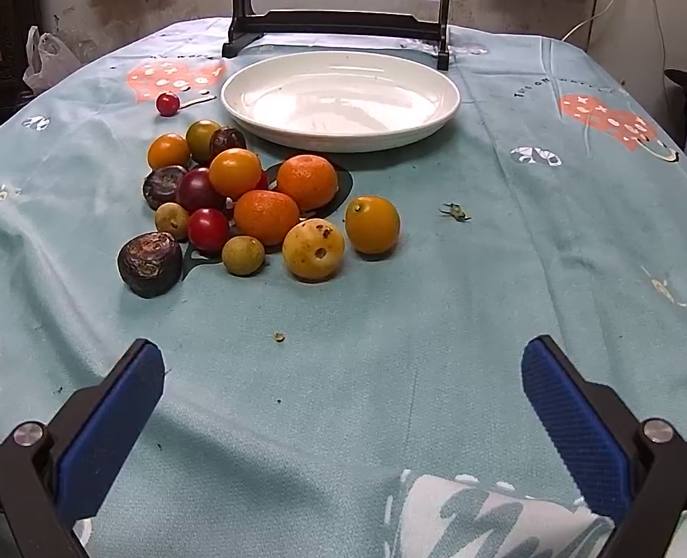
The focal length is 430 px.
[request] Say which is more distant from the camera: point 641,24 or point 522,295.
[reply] point 641,24
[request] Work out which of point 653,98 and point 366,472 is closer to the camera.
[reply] point 366,472
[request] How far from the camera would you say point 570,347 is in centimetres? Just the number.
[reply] 22.6
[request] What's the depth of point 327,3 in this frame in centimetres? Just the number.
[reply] 110.3
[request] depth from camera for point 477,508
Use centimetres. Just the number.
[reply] 15.0
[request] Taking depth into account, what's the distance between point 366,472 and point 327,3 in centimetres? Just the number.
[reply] 130.6
